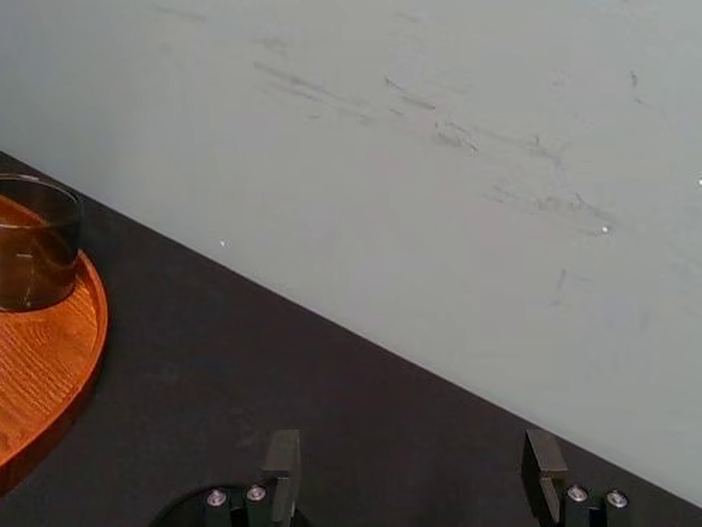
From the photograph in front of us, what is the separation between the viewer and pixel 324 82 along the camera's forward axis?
40.3 cm

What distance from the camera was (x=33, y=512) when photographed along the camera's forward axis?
0.24 metres

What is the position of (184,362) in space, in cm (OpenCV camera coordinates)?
(-10.3, 6.2, 35.2)

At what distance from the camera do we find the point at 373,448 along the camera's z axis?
0.34m

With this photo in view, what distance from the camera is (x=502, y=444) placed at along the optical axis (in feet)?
1.24

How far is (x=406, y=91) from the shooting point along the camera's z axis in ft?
1.26

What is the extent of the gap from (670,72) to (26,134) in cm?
51.7

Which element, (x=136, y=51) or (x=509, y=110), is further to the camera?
(x=136, y=51)

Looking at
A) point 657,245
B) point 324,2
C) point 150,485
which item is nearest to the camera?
point 150,485

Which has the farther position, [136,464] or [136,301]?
[136,301]

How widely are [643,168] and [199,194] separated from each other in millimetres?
334

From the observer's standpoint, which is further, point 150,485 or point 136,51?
point 136,51

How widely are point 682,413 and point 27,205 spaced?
18.19 inches

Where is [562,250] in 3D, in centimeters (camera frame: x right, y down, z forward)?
(14.8, -0.9, 37.8)

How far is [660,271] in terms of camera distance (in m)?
0.36

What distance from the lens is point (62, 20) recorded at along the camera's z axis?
1.527 ft

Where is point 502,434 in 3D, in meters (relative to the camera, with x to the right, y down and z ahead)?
(0.108, 0.122, 0.386)

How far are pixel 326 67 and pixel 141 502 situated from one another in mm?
297

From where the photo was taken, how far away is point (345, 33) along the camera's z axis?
0.39 meters

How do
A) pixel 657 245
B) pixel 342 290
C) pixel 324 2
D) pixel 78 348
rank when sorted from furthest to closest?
pixel 342 290 → pixel 324 2 → pixel 657 245 → pixel 78 348

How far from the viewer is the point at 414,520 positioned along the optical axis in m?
0.30

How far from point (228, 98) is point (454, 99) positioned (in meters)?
0.17

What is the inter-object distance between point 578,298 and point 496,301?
5.8 cm
